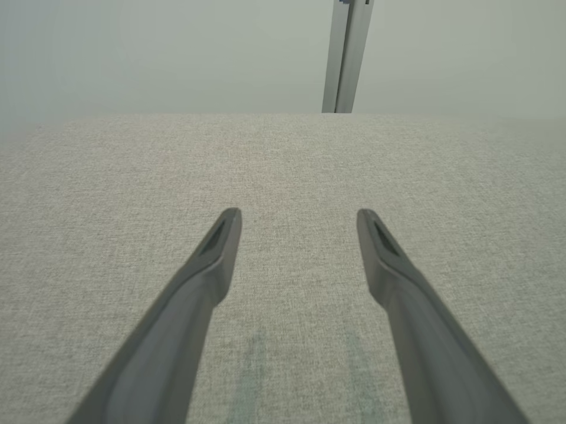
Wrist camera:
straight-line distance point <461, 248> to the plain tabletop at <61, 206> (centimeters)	29.4
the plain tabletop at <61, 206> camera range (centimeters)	21.7
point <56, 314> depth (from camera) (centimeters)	15.5
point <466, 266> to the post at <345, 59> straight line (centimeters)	55.7
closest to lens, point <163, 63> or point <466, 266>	point <466, 266>
